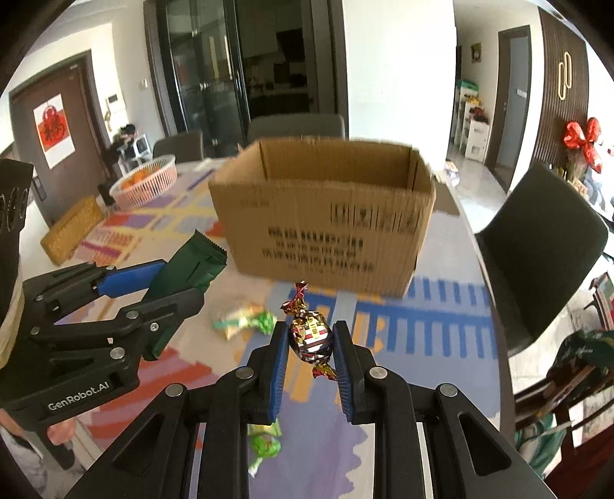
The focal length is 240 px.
The surface at 366,90 and the surface at 182,342: which one is nearer to the camera?
=> the surface at 182,342
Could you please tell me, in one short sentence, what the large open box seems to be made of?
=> It seems to be made of cardboard.
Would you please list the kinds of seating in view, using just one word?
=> Chairs
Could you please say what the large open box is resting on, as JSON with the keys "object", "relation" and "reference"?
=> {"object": "large open box", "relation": "on", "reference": "table"}
Is it the spot at 246,321 or the red-and-gold foil candy at 311,338 that's farther from the camera?
=> the spot at 246,321
